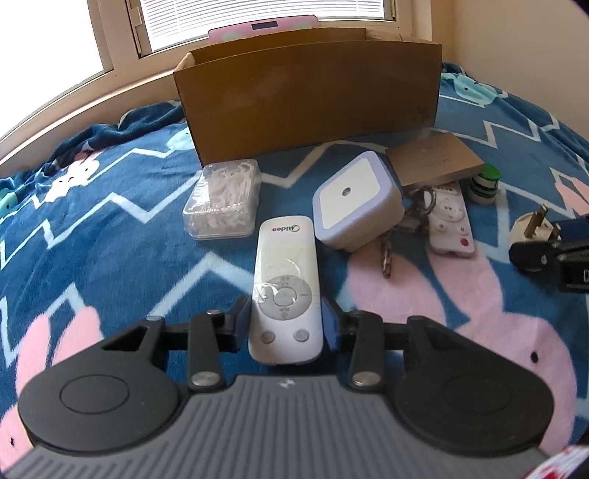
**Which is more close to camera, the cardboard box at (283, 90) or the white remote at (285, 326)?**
The white remote.

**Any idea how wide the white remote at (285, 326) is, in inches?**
1.5 in.

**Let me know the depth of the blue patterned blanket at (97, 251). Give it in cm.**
23.8 cm.

